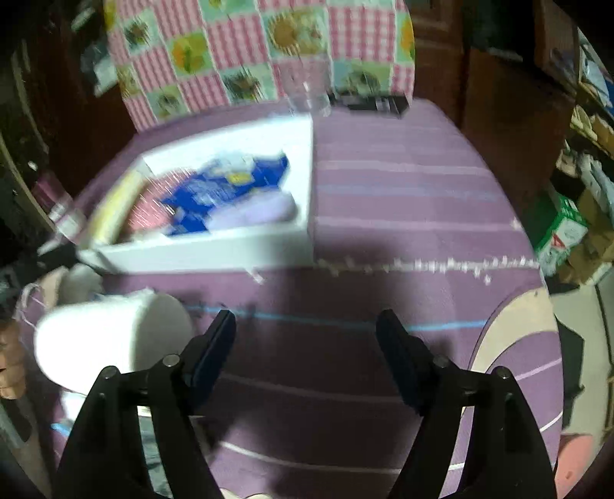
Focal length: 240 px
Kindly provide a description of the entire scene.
A table covered with a purple striped cloth holds a white tray containing blue, pink and pale packages, with a white roll lying in front of it. A colourful patchwork-patterned cloth with pink checks is visible at the far end, near a clear glass. Two black gripper fingers extend into the foreground, and dark wooden furniture and cluttered shelves appear in the background.
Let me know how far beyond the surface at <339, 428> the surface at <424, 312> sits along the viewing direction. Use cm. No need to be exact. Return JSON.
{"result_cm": 3}
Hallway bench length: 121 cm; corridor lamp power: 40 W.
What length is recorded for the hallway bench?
121 cm
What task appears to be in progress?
Possibly handling or tidying household items on a table
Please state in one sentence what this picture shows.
The picture shows two black gripper fingers above a table with a striped purple cloth, on which a white tray of assorted items and a white roll are placed.
